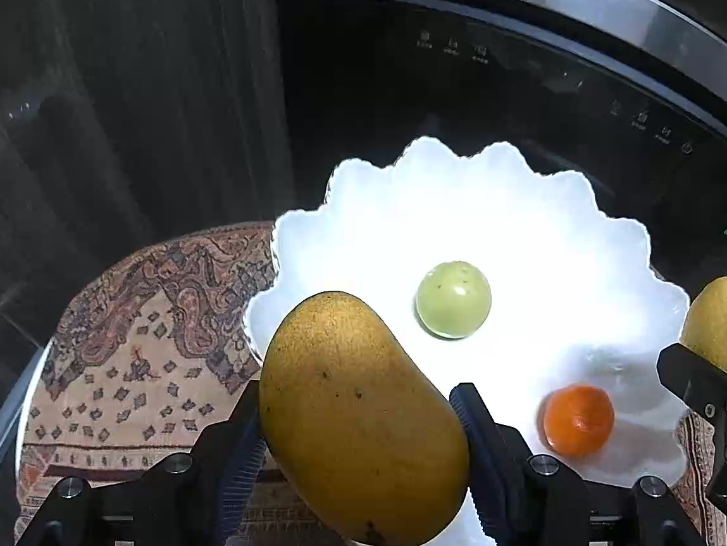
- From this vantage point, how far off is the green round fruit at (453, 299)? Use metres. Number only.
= 0.230
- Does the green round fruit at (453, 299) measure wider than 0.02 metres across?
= Yes
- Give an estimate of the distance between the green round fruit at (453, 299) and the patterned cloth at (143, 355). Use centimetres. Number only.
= 21.6
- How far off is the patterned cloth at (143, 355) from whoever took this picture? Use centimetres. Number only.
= 24.7
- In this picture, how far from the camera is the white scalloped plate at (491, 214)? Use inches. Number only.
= 11.0
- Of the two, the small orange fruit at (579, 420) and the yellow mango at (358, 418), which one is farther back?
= small orange fruit
